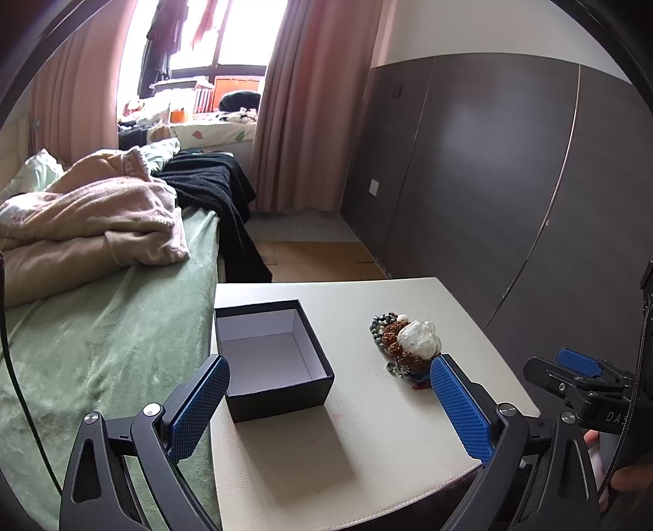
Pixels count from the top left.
Quick one: depth of the spot at pixel <175, 362>? In inches, please. Roughly is fine.

10 inches

please estimate depth for the spot at pixel <459, 260>
In inches, please. Roughly is fine.

33 inches

Distance of the spot at pixel <153, 204> from the lens? In inches, please. Roughly is fine.

16 inches

Checking: how far is the spot at pixel <296, 288> from my camera right now? In inches, please. Roughly is fine.

16 inches

what's the real distance the spot at pixel <175, 362> to the spot at pixel <296, 288>
In inches, please. Roughly is fine.

9 inches

Less than 5.3 inches between the lens and the spot at pixel <187, 446>? True or false?

True

